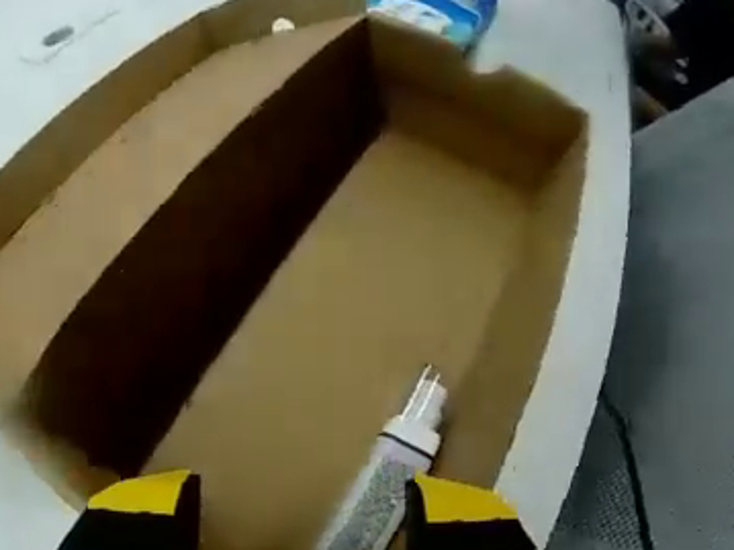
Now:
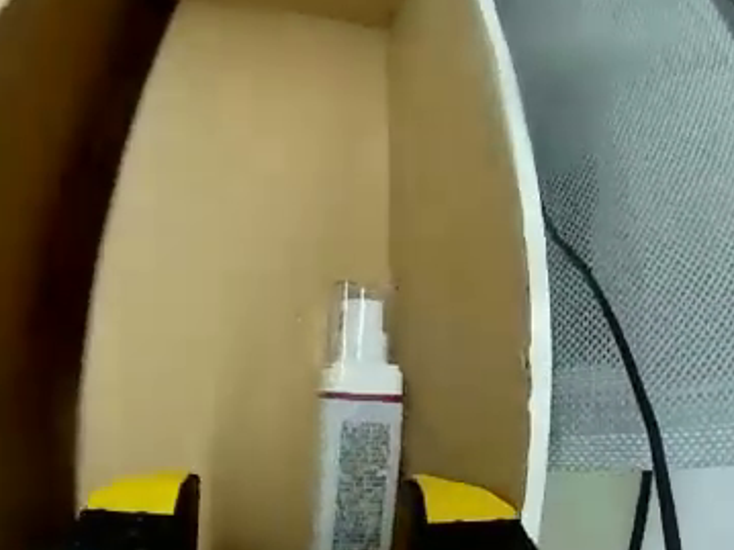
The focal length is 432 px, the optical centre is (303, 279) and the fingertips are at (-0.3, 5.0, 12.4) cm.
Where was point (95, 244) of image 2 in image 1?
[253, 295]
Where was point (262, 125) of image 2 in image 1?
[415, 241]
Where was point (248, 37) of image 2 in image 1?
[427, 170]
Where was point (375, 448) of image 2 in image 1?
[397, 482]
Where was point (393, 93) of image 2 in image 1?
[518, 246]
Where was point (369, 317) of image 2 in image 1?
[434, 395]
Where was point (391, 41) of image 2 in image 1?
[530, 205]
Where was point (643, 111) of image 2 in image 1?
[722, 305]
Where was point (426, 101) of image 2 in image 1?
[535, 256]
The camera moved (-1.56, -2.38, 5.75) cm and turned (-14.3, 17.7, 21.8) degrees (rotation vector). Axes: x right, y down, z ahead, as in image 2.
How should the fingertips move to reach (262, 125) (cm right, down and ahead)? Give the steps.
In image 1: (415, 241)
Lens distortion: too large to triangulate
Depth by eye ≈ 18.8 cm
Right of the camera ≈ -1.9 cm
Down from the camera ≈ -7.0 cm
From the fingertips = (right, down, depth) - fingertips = (-1.9, -7.0, 18.8) - (-0.3, 5.0, 12.4) = (-1.6, -12.0, 6.4) cm
Between the fingers? no
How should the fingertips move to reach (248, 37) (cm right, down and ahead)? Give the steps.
In image 1: (427, 170)
Lens distortion: too large to triangulate
Depth by eye ≈ 20.1 cm
Right of the camera ≈ -2.9 cm
Down from the camera ≈ -12.8 cm
From the fingertips = (right, down, depth) - fingertips = (-2.9, -12.8, 20.1) - (-0.3, 5.0, 12.4) = (-2.6, -17.8, 7.7) cm
Between the fingers? no
